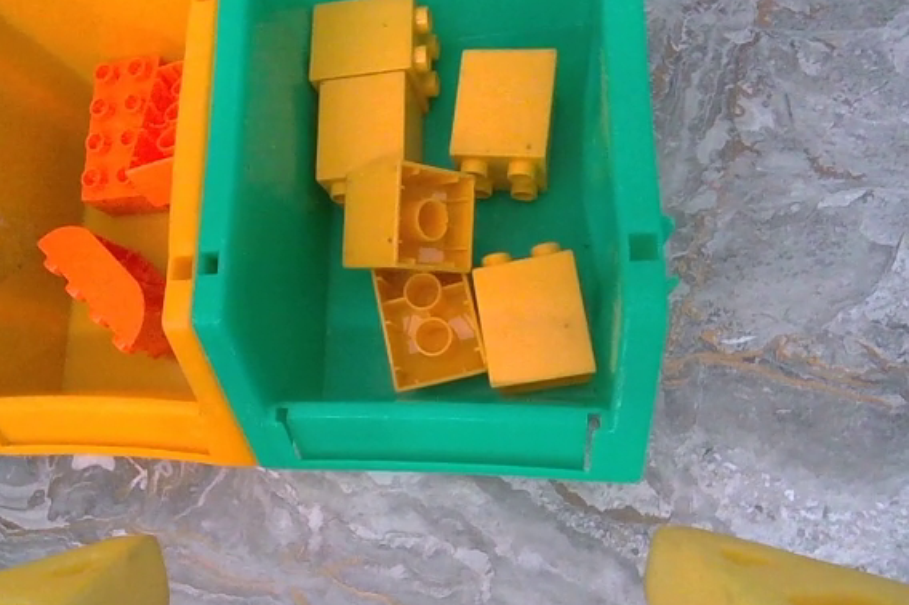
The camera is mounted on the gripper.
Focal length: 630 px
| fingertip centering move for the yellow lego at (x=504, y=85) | Right 35 mm, then up 56 mm. |
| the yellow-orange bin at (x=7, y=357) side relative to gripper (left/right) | Left. |
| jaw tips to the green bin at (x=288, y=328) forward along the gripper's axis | 117 mm. |
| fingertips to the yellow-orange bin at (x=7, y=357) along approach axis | 144 mm. |
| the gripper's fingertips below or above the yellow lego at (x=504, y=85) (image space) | Below. |
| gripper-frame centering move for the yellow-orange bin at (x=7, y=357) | Left 153 mm, then down 42 mm. |
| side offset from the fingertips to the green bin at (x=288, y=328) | Left 37 mm. |
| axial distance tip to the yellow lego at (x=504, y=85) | 151 mm. |
